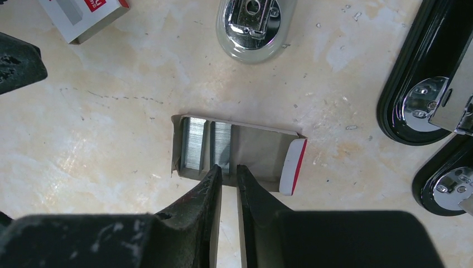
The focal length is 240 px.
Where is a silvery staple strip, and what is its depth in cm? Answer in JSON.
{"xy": [221, 128], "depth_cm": 14.5}
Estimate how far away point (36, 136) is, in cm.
16.6
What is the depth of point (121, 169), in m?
0.166
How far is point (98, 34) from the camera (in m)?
0.138
